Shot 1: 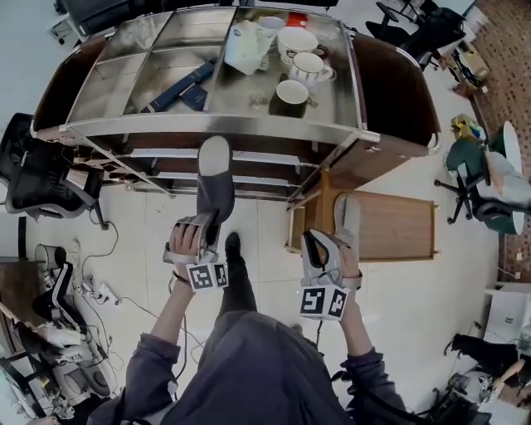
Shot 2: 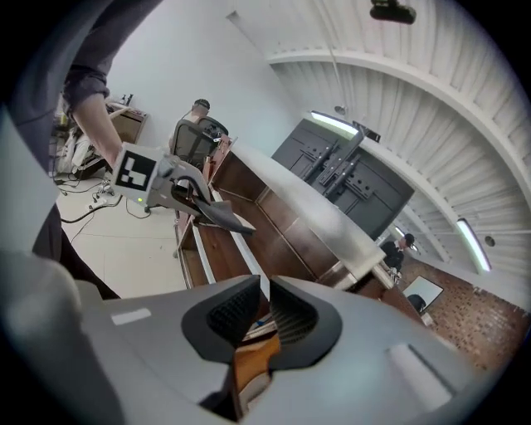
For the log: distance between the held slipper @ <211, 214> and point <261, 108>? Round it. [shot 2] 284 centimetres
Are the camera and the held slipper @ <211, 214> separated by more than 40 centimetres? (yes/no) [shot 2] no
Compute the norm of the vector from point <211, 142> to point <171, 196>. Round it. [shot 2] 92 centimetres
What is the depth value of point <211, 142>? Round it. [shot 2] 90 centimetres
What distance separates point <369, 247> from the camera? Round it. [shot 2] 20 centimetres
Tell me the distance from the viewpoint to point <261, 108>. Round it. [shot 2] 214 centimetres
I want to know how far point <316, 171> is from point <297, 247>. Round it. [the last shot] 59 centimetres
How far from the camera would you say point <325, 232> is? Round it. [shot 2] 26 centimetres
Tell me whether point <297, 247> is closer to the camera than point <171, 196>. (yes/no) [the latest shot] no
